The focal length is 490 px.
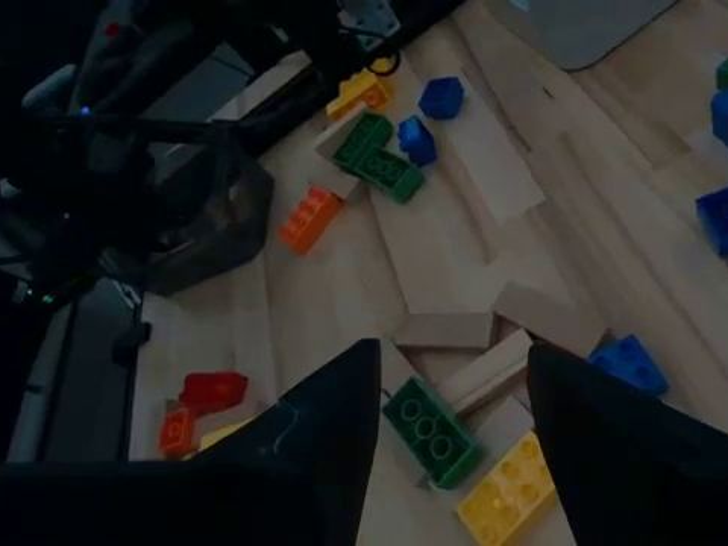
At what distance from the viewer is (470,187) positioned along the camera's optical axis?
0.41 m

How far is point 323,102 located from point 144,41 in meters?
0.55

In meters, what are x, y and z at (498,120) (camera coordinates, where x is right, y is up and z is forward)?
(0.120, 0.136, 0.430)

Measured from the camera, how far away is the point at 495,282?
0.35m

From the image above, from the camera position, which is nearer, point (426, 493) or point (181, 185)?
point (426, 493)

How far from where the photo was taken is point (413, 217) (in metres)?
0.43

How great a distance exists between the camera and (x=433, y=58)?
0.53 meters

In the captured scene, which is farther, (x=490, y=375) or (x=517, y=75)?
(x=517, y=75)

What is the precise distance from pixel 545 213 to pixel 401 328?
138 mm

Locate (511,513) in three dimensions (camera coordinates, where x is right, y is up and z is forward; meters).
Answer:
(0.080, -0.130, 0.258)

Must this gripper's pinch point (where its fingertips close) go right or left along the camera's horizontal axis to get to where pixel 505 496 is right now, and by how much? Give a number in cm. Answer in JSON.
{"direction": "right", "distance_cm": 5.6}

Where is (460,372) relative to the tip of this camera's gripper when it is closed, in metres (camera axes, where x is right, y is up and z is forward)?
(0.042, -0.047, 0.214)

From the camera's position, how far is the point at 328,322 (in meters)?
0.44

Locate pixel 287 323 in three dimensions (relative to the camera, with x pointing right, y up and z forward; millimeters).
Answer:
(-70, -47, 467)

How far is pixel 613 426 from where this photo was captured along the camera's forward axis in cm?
6.7

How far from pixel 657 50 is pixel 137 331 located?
59.9 centimetres

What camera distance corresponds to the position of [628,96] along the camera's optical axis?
36.0cm

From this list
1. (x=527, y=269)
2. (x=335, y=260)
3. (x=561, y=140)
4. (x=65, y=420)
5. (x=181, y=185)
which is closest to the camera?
(x=527, y=269)

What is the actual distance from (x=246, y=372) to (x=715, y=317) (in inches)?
14.80

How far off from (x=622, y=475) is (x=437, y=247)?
34.0 centimetres

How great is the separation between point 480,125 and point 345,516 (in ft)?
1.37

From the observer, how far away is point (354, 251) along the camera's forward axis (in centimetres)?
46.1

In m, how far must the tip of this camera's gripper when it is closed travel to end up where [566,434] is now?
0.03

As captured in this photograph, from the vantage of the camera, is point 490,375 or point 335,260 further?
point 335,260

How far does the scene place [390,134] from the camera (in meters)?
0.50

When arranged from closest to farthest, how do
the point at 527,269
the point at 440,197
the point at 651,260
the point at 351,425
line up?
the point at 351,425
the point at 651,260
the point at 527,269
the point at 440,197

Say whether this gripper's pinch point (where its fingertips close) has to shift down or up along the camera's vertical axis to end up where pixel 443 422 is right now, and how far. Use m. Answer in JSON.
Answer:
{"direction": "down", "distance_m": 0.071}
